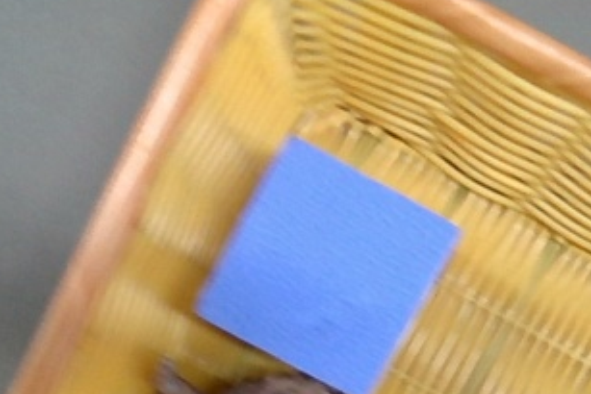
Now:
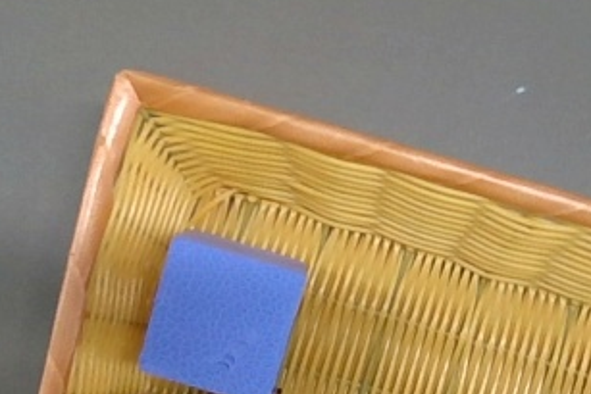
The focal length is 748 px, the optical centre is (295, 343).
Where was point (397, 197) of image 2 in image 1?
[585, 158]
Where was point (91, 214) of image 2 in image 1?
[181, 83]
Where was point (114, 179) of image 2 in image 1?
[221, 44]
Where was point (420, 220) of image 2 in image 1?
out of view
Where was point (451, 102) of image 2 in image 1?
out of view
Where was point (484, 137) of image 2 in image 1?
out of view
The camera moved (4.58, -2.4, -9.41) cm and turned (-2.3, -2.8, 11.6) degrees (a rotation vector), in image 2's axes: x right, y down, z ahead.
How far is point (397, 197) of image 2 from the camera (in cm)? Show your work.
Match in image 1: (585, 158)
Lens distortion: small
Corrected for the turn = (585, 158) rotated by (2.3, 2.8, -11.6) degrees = (584, 62)
Shift in x = 584 - 397 = 187 px
Pixels from centre = 584 - 295 = 289 px
Depth = (focal length · move right - pixels from centre · move ahead) / shift = (748 · 4.58 - 289 · (-9.41)) / 187 = (3425.84 - (-2719.49)) / 187 = 6145.33 / 187 = 32.9 cm
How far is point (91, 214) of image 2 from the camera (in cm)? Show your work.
Match in image 1: (181, 83)
Lens distortion: small
Corrected for the turn = (181, 83) rotated by (2.3, 2.8, -11.6) degrees = (163, 76)
Shift in y = 76 - 214 = -138 px
Pixels from centre = 76 - 343 = -267 px
Depth = (focal length · move down - pixels from centre · move ahead) / shift = (748 · (-2.4) - (-267) · (-9.41)) / (-138) = (-1795.2 - 2512.47) / (-138) = -4307.67 / (-138) = 31.2 cm
